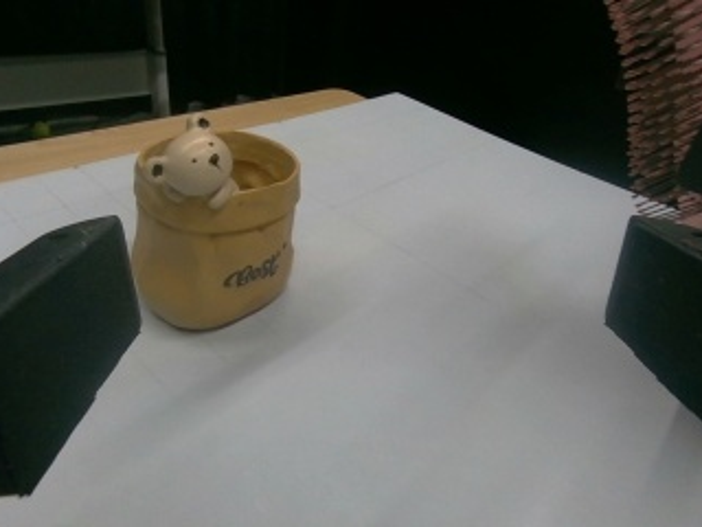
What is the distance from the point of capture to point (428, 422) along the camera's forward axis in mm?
222

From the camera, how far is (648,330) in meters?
0.077

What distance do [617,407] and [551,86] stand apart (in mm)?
939

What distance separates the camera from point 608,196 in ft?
1.550

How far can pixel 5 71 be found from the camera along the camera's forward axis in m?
1.354

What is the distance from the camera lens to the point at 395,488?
0.635 feet

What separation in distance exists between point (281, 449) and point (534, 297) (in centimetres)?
19.9

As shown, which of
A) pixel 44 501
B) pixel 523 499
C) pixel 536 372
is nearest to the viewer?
pixel 44 501

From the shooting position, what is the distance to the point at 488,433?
22.3cm

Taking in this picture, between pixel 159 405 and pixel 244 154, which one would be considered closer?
pixel 159 405

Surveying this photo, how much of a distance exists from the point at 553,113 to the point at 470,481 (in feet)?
3.294

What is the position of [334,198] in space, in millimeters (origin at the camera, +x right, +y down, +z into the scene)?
(-13, -51, 378)

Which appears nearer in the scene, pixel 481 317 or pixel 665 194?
pixel 665 194

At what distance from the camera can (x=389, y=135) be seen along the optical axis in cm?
50.3

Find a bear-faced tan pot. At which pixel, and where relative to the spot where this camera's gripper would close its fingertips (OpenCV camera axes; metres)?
(216, 233), offset (-0.064, -0.009, 0.103)

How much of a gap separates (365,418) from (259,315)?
82mm

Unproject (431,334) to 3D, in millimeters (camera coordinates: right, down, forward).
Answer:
(45, 40, 270)

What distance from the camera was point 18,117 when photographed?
1696 millimetres
